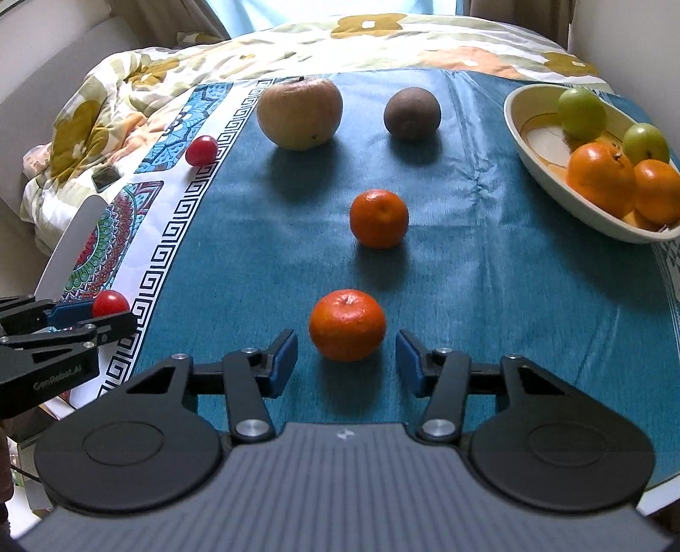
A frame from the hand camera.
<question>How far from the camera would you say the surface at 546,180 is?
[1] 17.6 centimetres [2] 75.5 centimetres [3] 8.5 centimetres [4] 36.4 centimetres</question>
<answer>[1] 17.6 centimetres</answer>
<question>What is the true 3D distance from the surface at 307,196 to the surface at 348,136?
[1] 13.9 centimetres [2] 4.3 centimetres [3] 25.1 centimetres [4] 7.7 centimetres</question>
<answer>[4] 7.7 centimetres</answer>
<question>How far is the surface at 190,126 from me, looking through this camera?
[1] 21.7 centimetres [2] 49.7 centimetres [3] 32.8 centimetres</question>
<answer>[3] 32.8 centimetres</answer>
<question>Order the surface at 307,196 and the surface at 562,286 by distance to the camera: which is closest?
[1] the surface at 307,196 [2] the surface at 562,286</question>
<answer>[2] the surface at 562,286</answer>
